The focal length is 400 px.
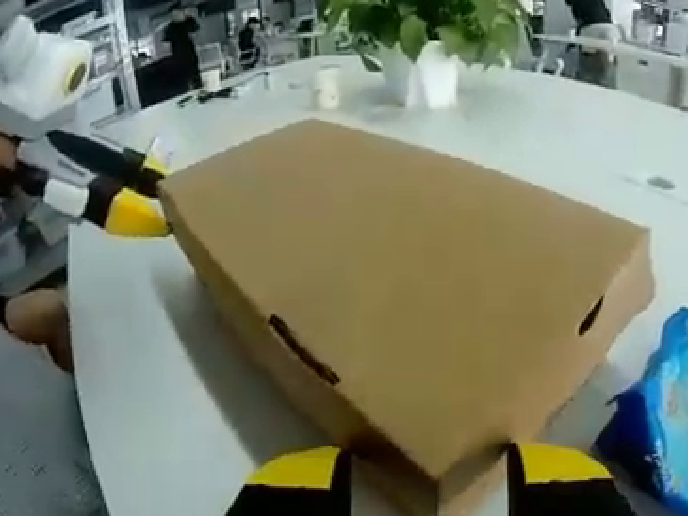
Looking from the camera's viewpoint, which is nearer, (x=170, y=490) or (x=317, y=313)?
(x=317, y=313)

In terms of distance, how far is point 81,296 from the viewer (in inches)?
13.62

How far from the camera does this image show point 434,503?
0.091 m

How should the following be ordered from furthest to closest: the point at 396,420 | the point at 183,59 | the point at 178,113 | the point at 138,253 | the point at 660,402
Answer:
the point at 183,59
the point at 178,113
the point at 138,253
the point at 660,402
the point at 396,420

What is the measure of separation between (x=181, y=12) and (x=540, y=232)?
7.007 metres

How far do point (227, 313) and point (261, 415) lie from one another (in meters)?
0.064

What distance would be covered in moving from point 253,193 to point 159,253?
21.6 cm

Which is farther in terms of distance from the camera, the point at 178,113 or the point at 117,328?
the point at 178,113

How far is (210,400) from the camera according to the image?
0.224 meters

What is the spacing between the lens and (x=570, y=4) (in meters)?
3.592

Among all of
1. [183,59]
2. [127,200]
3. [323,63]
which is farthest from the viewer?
[183,59]

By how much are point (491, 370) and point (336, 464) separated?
0.050 meters

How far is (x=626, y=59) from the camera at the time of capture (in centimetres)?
213.2

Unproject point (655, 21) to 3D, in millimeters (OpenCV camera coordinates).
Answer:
(3949, -3357, 3410)

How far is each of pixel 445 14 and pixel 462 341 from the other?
2.029 feet

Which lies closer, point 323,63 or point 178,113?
point 178,113

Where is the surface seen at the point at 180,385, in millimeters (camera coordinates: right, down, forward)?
(-111, 81, 237)

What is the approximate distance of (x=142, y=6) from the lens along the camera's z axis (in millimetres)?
4822

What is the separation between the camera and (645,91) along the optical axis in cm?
211.8

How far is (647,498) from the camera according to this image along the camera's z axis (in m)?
0.120

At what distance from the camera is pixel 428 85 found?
66.2cm

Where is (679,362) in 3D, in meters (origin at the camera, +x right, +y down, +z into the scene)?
(0.166, 0.053, 0.142)

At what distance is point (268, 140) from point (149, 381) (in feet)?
0.648
